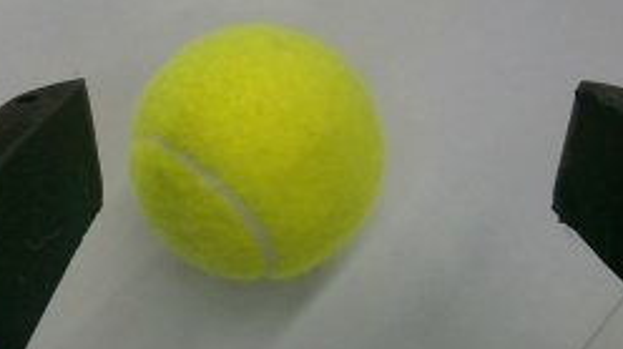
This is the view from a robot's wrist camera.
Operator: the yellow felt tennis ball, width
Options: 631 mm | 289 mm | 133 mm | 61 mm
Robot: 61 mm
